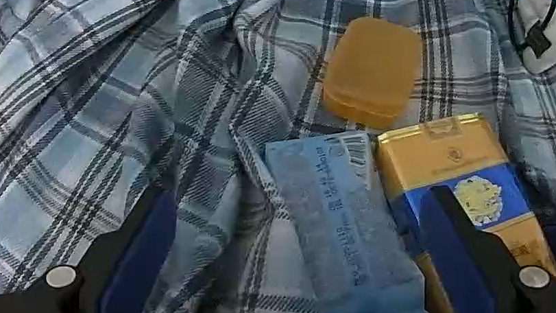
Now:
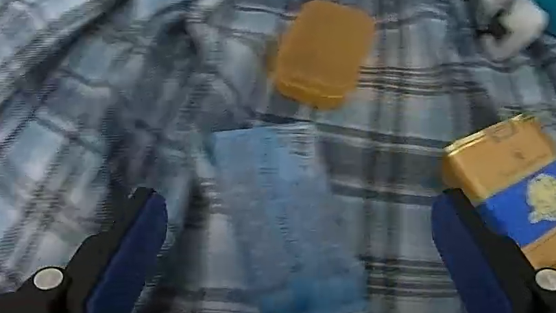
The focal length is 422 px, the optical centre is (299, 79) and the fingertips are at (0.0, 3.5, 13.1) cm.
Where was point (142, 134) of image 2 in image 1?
[186, 140]
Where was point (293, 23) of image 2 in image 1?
[338, 36]
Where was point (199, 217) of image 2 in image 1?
[247, 225]
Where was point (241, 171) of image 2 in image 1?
[299, 181]
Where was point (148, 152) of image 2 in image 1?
[192, 159]
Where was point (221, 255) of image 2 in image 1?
[281, 265]
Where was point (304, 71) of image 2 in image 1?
[352, 81]
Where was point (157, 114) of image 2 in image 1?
[202, 121]
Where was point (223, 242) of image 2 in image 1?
[284, 252]
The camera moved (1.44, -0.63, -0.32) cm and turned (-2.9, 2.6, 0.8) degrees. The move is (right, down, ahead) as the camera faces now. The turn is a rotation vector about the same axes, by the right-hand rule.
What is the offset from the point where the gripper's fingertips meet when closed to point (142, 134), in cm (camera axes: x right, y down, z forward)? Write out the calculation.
Same point in image 1: (186, 140)
Lens distortion: too large to triangulate
Estimated depth ≈ 18.0 cm
Right of the camera ≈ -7.1 cm
Down from the camera ≈ 2.5 cm
From the fingertips = (right, down, depth) - fingertips = (-7.1, 2.5, 18.0) - (0.0, 3.5, 13.1) = (-7.1, -1.0, 4.9) cm
Would the fingertips close on that exact spot? no
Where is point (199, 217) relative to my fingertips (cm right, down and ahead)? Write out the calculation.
Same point in image 1: (247, 225)
Lens distortion: too large to triangulate
Estimated depth ≈ 15.9 cm
Right of the camera ≈ -4.0 cm
Down from the camera ≈ 5.5 cm
From the fingertips = (right, down, depth) - fingertips = (-4.0, 5.5, 15.9) - (0.0, 3.5, 13.1) = (-4.0, 2.0, 2.8) cm
Would the fingertips close on that exact spot? no
